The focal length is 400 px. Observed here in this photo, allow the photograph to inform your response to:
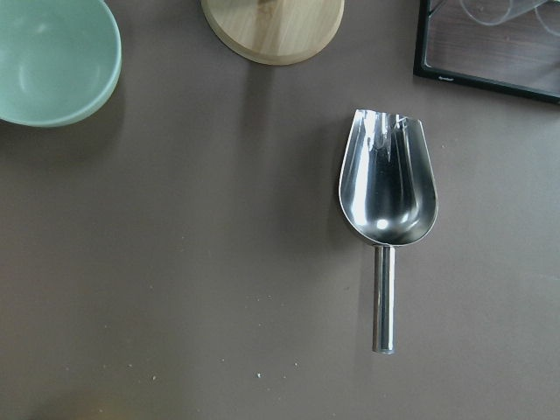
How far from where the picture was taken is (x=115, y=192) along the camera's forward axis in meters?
0.386

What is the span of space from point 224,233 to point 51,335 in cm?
18.1

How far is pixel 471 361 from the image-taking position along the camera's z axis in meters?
0.419

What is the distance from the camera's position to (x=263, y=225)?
15.86 inches

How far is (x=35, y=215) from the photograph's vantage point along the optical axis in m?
0.374

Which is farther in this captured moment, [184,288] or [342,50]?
[342,50]

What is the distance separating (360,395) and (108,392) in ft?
0.780

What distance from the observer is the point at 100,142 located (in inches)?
15.29

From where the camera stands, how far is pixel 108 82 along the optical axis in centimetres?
34.2

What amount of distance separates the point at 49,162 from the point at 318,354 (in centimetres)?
31.7

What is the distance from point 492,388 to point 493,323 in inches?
2.64

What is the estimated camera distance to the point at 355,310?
0.408 m

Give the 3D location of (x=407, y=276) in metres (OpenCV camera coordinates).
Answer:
(0.130, 0.070, 0.418)

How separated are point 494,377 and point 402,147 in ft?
0.849

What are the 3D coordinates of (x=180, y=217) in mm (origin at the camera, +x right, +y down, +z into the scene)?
(-97, 8, 392)

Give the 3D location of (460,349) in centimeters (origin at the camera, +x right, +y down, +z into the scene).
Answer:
(18.6, 14.6, 41.9)

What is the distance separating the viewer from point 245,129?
0.409 m

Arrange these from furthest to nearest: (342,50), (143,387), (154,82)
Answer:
(342,50) > (154,82) > (143,387)

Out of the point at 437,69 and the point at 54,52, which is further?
the point at 437,69

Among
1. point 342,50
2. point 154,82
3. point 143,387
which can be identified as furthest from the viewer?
point 342,50

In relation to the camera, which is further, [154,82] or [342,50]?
[342,50]

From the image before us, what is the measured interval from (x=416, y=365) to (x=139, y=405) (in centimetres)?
27.1

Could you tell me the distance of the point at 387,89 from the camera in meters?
0.435
